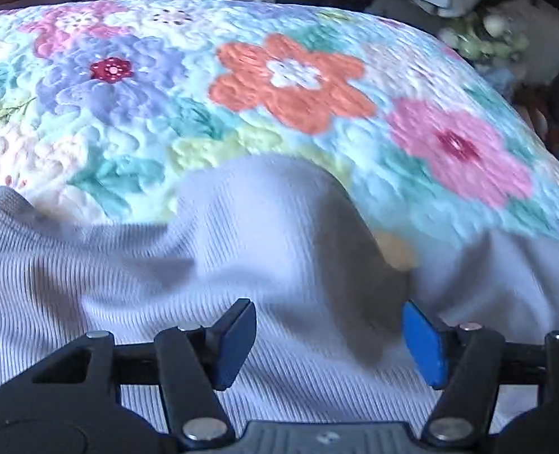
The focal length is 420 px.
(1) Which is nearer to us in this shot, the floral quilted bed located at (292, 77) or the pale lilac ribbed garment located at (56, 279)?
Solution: pale lilac ribbed garment
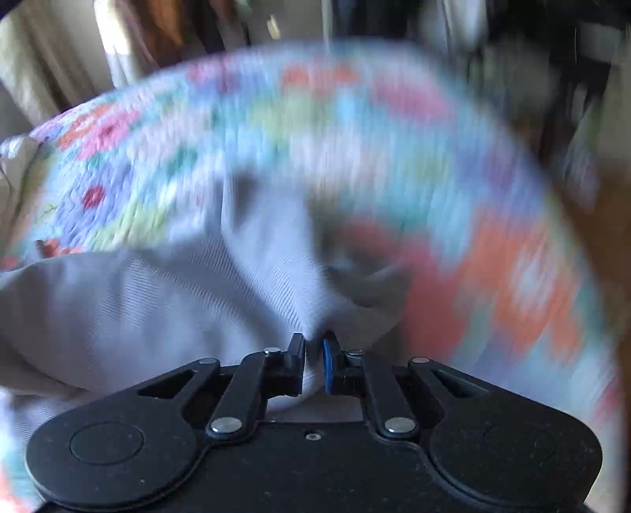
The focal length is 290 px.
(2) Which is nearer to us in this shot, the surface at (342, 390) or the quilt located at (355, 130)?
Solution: surface at (342, 390)
